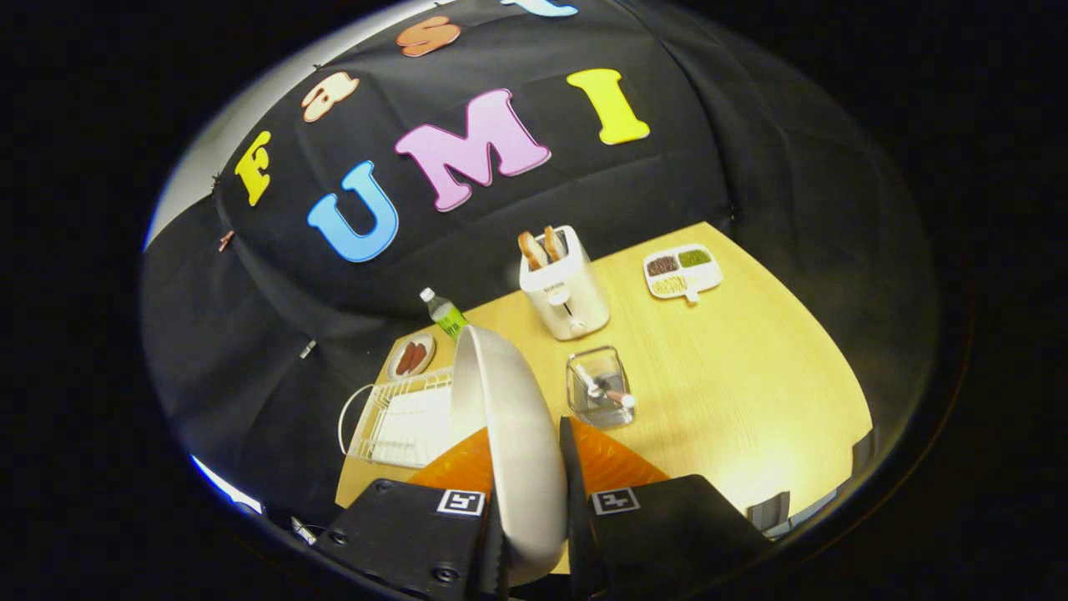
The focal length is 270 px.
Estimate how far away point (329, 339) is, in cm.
89.7
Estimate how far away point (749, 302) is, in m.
0.371
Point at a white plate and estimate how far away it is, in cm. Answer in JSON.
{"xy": [420, 339], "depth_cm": 78.5}
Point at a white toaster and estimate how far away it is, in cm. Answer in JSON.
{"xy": [565, 293], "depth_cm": 43.7}
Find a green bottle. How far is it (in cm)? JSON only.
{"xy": [446, 315], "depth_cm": 57.1}
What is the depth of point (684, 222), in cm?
74.0
